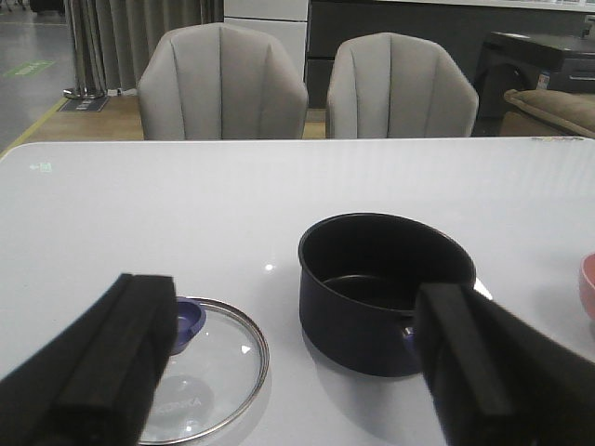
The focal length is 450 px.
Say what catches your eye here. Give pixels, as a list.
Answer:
- glass lid (200, 371)

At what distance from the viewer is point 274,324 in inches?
18.67

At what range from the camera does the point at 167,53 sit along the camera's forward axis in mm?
1280

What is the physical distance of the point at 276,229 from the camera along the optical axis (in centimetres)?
64.2

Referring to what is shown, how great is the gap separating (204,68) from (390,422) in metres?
1.18

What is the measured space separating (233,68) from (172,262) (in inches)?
36.78

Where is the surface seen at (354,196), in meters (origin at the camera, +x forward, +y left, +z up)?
(0.752, -0.093, 0.010)

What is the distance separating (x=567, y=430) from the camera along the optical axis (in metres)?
0.07

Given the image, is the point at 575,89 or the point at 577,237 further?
the point at 575,89

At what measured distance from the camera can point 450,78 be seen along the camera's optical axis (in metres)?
1.40

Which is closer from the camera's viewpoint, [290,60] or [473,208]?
[473,208]

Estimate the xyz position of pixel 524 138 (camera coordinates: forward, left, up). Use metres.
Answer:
(1.071, -0.528, 0.148)

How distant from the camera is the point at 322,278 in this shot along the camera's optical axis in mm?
524

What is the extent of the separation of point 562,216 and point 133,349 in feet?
2.61

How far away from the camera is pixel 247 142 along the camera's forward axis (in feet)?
3.09

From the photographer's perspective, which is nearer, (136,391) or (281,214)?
(136,391)

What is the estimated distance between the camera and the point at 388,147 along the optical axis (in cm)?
97.0

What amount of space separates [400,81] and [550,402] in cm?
145.9
